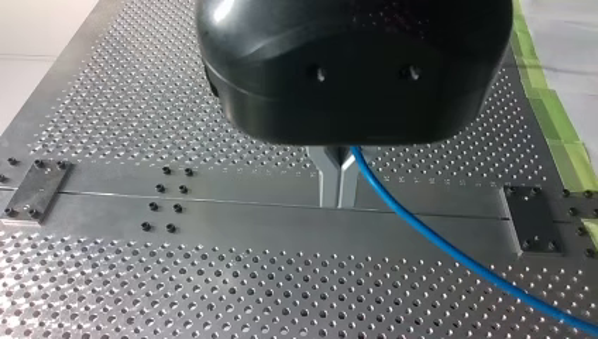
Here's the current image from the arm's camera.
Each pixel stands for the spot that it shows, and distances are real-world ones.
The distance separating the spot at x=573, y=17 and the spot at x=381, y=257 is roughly 28.3 inches.
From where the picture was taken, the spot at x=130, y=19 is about 32.2 inches away.
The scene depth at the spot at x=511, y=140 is 24.5 inches.
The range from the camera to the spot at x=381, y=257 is 19.6 inches.
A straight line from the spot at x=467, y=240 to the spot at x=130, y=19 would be 28.2 inches long.
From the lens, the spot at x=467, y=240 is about 20.3 inches away.
